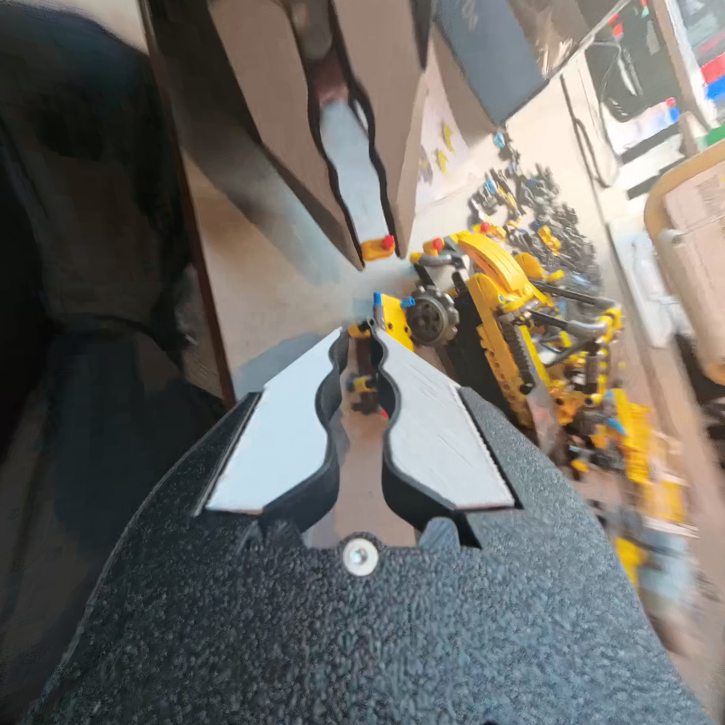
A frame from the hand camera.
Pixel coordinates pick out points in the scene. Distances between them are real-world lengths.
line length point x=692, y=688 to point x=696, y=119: 75 inches
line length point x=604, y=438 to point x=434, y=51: 15 inches
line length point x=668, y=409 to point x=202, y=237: 26 inches
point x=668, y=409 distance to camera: 19 inches
